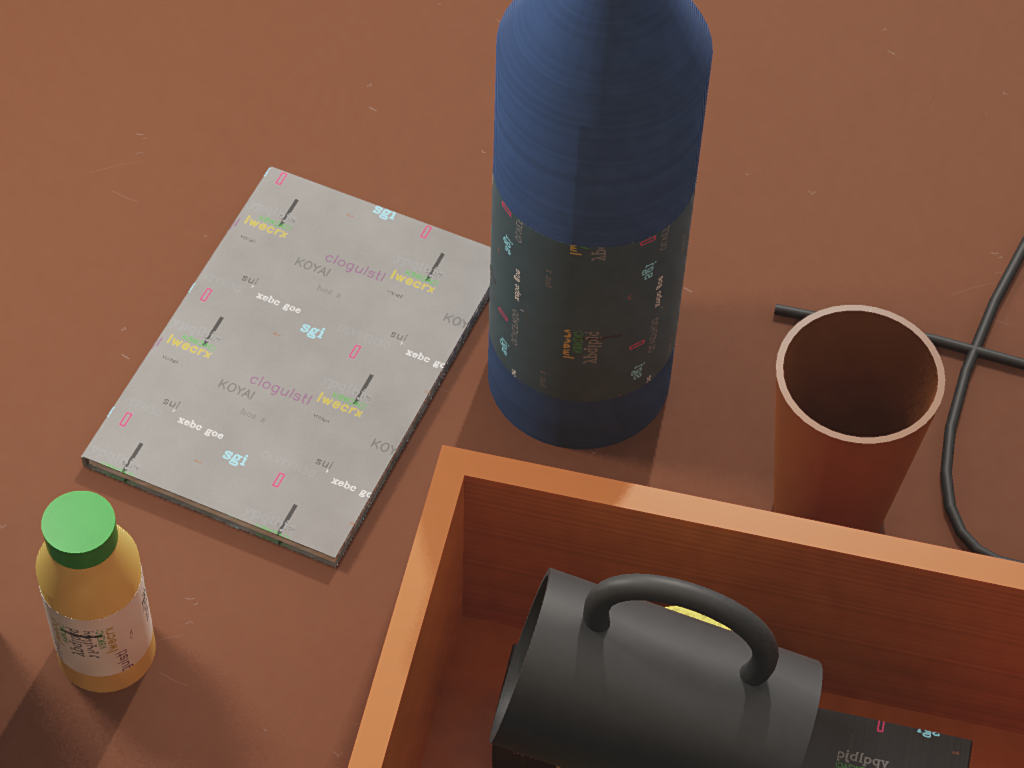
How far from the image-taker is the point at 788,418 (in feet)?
3.580

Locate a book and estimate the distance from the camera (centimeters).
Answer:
(296, 366), 121.1 centimeters

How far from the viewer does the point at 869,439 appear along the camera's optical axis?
1.073 metres

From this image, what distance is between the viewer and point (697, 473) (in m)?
1.193

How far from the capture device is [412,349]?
3.997 feet

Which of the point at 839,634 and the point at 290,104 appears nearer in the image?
the point at 839,634

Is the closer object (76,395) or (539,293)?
(539,293)

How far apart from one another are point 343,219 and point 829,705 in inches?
13.60

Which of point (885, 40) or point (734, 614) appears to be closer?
point (734, 614)

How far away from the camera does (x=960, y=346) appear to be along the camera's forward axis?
4.042 feet

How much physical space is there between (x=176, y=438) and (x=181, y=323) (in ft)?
0.217

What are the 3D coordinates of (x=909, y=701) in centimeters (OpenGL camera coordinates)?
(17.4, -13.9, -111.5)

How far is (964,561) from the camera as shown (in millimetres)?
1029

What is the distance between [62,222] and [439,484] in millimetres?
321

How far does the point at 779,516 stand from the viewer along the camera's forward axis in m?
1.039

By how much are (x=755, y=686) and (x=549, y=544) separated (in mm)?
146

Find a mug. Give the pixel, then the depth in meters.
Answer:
[652, 680], 0.955 meters

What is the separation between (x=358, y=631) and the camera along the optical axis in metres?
1.141

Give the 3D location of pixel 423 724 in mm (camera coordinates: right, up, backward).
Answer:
(-37, -144, -1079)
